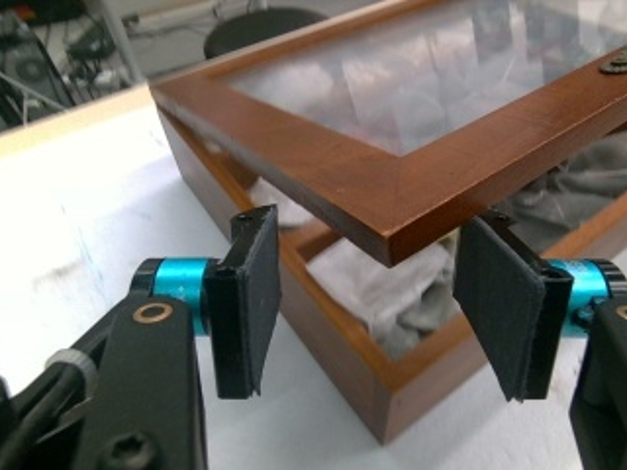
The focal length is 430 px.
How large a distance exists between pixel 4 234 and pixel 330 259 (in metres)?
0.20

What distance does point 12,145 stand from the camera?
342 mm

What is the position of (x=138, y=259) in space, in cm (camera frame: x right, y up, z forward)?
(-9.1, -1.3, 22.5)

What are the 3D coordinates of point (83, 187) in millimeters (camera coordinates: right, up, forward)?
(-142, 30, 269)

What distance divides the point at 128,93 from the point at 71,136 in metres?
0.10

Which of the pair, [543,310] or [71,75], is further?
[71,75]

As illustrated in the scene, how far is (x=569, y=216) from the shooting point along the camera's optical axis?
17.5cm

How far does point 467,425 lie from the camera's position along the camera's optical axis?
0.16m

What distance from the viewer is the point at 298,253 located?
15.5 cm

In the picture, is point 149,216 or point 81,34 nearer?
point 149,216

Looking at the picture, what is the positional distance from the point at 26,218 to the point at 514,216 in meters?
0.26

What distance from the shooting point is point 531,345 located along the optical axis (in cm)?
7.4

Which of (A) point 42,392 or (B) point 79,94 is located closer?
(A) point 42,392

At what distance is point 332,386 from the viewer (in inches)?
6.76

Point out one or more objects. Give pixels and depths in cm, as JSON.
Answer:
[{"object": "wooden box", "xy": [406, 390], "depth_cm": 12.3}]

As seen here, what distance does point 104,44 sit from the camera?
1.98 meters

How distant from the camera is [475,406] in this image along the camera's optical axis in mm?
162

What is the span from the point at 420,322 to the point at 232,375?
0.251 ft
